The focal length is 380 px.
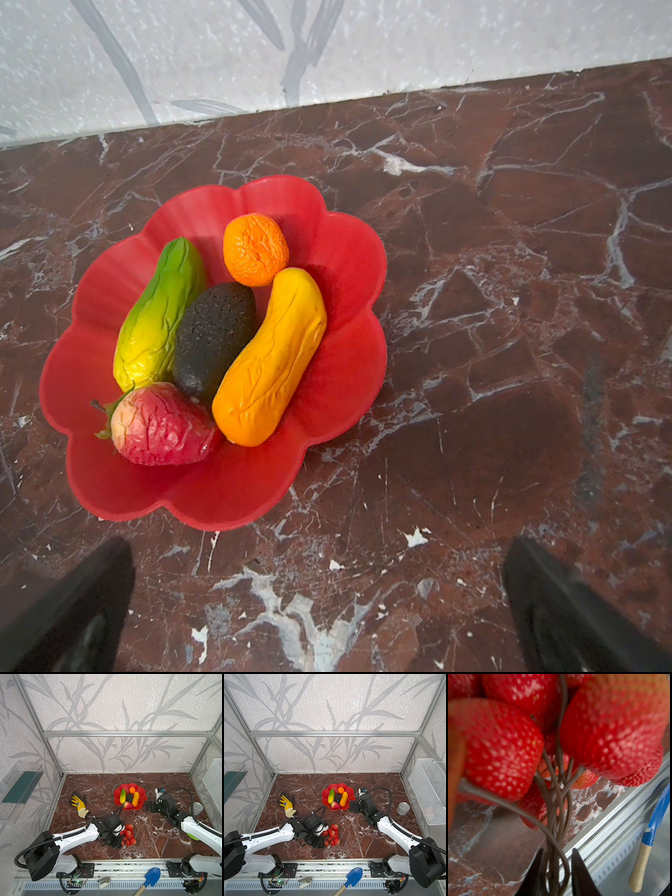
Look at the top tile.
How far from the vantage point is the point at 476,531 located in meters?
0.222

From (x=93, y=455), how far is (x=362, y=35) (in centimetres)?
43.8

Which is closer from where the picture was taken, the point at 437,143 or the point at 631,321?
the point at 631,321

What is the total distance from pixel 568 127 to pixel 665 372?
215mm

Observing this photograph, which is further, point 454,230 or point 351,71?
point 351,71

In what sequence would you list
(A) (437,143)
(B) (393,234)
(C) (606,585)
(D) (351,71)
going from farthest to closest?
(D) (351,71), (A) (437,143), (B) (393,234), (C) (606,585)

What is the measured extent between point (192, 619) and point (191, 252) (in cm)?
23.9

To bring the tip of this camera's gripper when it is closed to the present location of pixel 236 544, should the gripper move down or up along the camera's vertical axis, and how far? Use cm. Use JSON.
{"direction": "down", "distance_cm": 7.5}

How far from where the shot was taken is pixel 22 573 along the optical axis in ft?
0.838

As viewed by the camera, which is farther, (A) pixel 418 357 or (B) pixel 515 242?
(B) pixel 515 242

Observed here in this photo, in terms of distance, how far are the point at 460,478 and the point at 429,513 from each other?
0.027m

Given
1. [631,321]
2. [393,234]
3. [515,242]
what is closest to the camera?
[631,321]

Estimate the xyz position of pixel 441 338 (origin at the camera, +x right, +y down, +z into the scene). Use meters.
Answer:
(0.075, 0.002, 0.277)

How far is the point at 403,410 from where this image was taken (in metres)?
0.259

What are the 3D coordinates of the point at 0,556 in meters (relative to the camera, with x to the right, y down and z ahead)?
(-0.246, 0.152, 0.263)

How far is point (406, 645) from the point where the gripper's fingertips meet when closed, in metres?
0.157

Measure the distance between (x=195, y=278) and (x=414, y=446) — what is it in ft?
0.667

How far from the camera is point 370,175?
14.25 inches

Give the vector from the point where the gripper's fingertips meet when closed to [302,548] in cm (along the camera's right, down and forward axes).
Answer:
(-1.5, 7.2, 13.9)

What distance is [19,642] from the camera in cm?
6.0

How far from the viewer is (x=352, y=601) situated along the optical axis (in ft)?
0.711

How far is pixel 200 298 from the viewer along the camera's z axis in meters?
0.276

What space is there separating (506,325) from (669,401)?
97 mm

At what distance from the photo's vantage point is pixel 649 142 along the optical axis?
0.319m

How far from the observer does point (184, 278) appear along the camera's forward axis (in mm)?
289

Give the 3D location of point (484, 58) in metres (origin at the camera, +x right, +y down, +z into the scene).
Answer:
(0.151, -0.266, 0.400)

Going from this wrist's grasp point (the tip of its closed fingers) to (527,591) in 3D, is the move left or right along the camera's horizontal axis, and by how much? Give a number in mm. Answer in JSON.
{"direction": "right", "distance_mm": 49}
